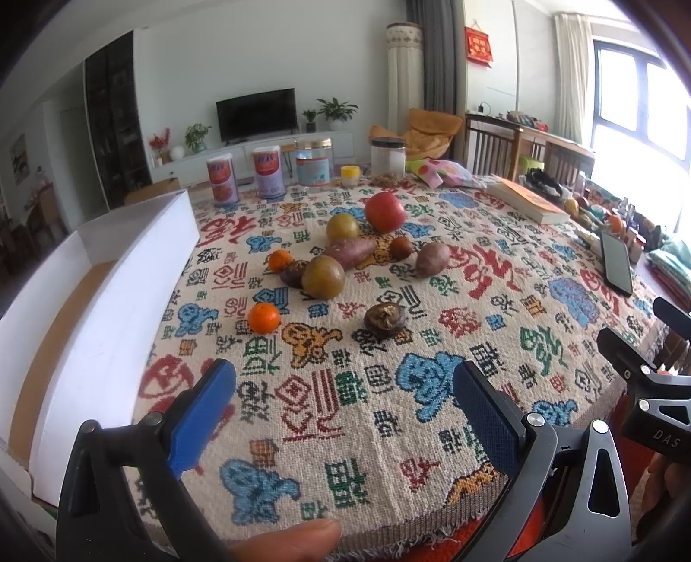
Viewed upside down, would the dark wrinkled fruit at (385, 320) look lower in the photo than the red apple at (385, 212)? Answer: no
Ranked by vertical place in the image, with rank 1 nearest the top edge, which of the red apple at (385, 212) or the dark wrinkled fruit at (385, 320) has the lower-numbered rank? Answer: the red apple
